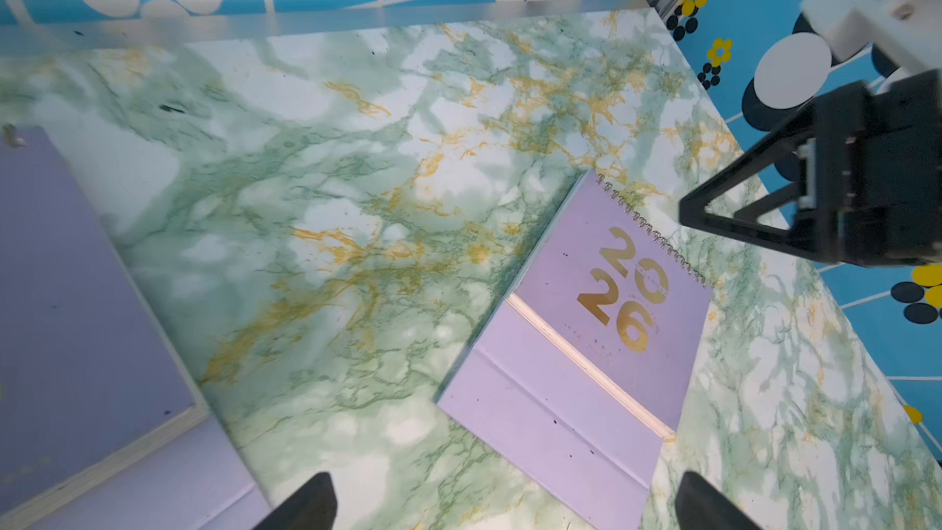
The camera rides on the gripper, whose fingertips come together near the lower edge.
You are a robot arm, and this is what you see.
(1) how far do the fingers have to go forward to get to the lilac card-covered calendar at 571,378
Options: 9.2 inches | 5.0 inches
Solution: 5.0 inches
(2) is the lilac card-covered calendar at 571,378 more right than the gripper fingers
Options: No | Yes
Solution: Yes
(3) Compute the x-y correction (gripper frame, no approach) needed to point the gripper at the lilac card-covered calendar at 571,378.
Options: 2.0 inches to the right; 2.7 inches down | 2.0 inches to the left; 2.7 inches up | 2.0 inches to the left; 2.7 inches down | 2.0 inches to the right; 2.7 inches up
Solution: 2.0 inches to the right; 2.7 inches down
